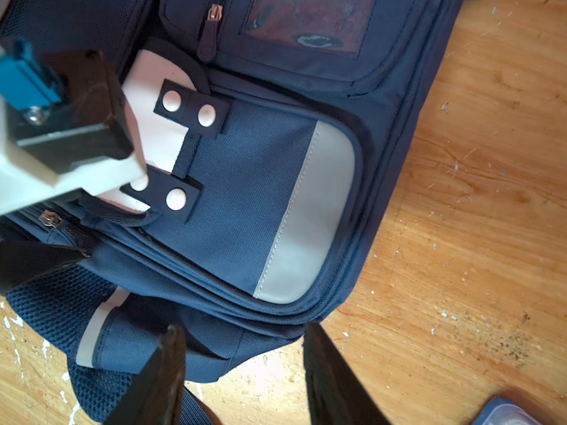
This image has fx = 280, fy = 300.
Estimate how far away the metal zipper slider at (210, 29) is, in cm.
19.5
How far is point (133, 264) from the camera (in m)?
0.194
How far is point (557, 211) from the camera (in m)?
0.193
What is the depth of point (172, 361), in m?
0.076
